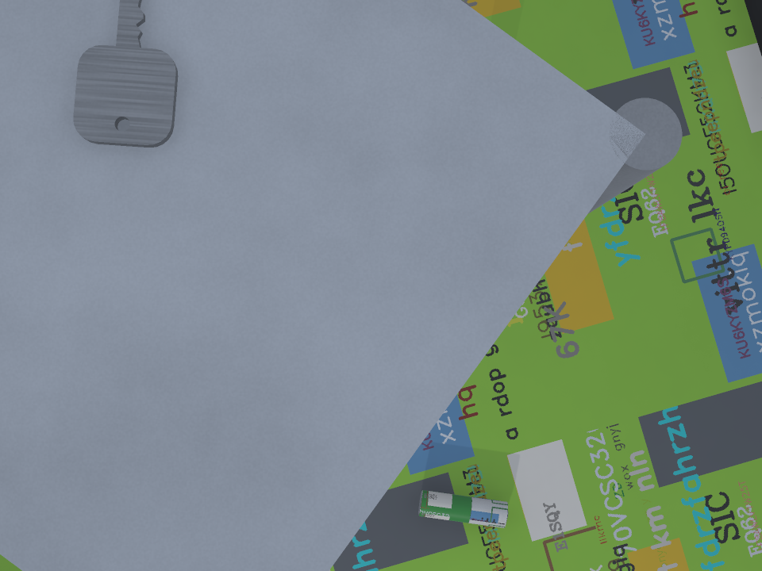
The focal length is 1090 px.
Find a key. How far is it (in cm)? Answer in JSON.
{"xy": [126, 88], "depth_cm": 29.0}
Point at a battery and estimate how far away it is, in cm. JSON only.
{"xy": [463, 508], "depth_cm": 86.9}
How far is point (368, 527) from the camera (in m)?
0.887
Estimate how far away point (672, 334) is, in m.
0.903
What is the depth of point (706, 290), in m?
0.906
